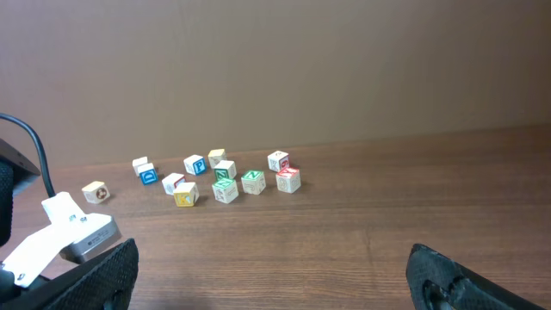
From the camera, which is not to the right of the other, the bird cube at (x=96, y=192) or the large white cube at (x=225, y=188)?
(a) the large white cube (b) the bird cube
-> b
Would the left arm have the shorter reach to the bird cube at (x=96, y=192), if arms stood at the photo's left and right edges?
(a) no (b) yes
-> b
